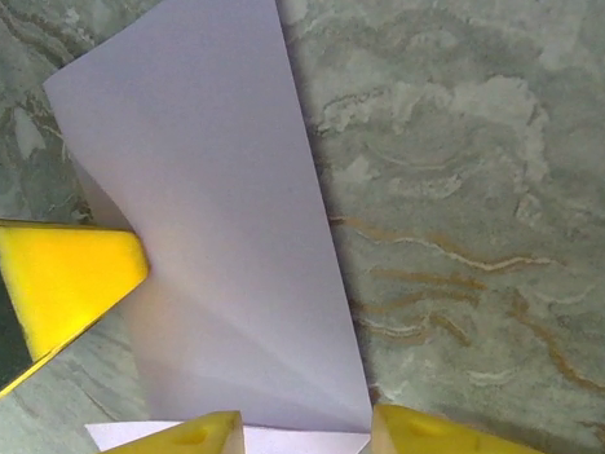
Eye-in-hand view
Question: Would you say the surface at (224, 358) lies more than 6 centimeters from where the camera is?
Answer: Yes

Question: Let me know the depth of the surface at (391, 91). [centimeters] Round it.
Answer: 9 centimeters

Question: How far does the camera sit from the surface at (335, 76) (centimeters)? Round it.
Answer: 9 centimeters

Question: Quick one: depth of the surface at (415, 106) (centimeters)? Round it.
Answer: 9 centimeters

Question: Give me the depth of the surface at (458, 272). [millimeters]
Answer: 90 millimeters

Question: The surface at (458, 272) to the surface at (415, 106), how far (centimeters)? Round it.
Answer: 3 centimeters

